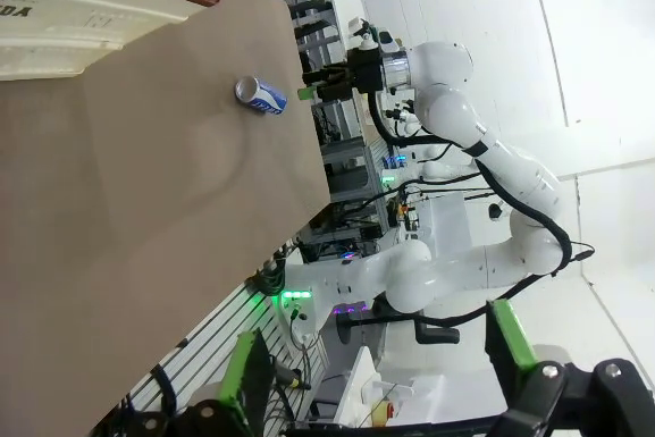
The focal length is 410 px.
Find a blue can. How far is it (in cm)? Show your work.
Position in the image: (261, 95)
Edges: (254, 109), (266, 83)
Size in pixels = sqrt((266 - 254)**2 + (109 - 83)**2) = 29 px
Physical size ~ 5.6 cm
Depth = focal length * physical size / size in pixels = 410 * 5.6 / 29 = 79.2 cm
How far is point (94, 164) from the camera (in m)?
0.390
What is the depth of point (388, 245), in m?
2.939
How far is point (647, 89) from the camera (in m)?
3.652
